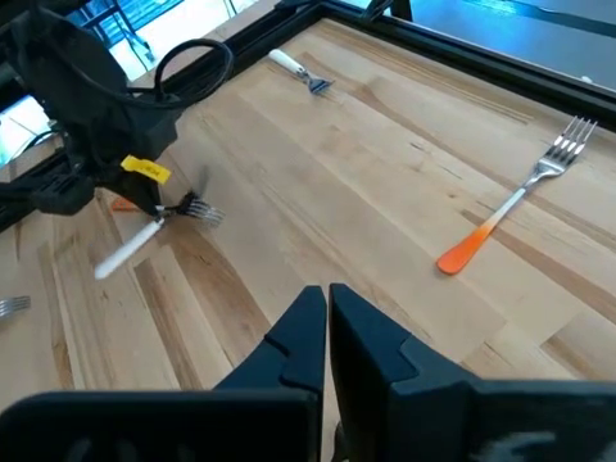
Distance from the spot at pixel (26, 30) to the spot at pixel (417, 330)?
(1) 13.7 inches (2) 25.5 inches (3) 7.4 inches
(1) 13.7 inches
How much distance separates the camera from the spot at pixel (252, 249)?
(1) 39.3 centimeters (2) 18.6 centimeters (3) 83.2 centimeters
(1) 39.3 centimeters
